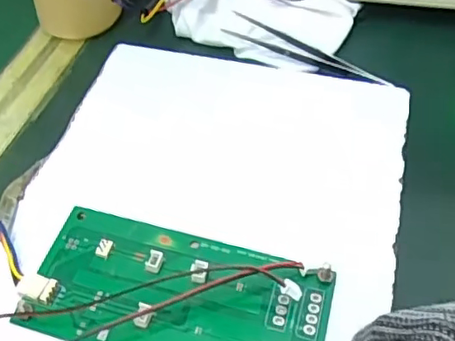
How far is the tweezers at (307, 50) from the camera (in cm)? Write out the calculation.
Edges: (222, 29), (392, 85)
Physical size parallel to the image plane ≈ 11.9 cm
Apparent size = √((392 - 222)² + (85 - 29)²) = 179 px
Focal length ≈ 570 px
Distance = focal length · physical size / apparent size = 570 · 11.9 / 179 = 37.9 cm
